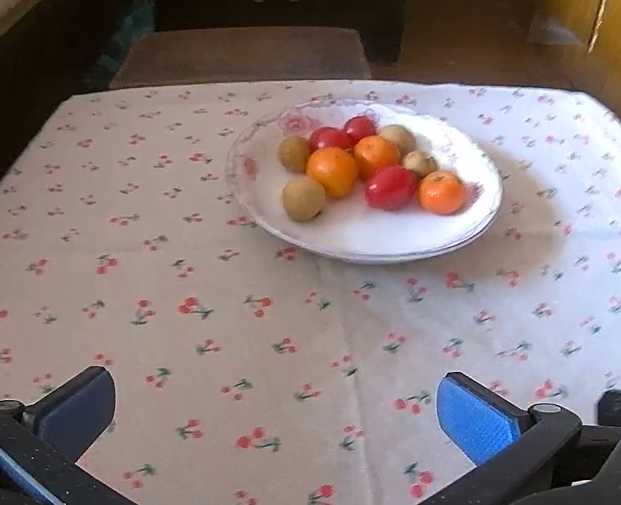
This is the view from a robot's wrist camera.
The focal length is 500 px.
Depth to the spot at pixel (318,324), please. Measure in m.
0.282 m
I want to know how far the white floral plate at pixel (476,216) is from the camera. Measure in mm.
317 mm
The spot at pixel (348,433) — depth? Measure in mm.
236 mm
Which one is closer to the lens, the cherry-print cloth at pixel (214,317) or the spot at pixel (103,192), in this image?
the cherry-print cloth at pixel (214,317)
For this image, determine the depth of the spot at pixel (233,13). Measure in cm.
96.8 cm
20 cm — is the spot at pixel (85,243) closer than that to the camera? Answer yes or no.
no
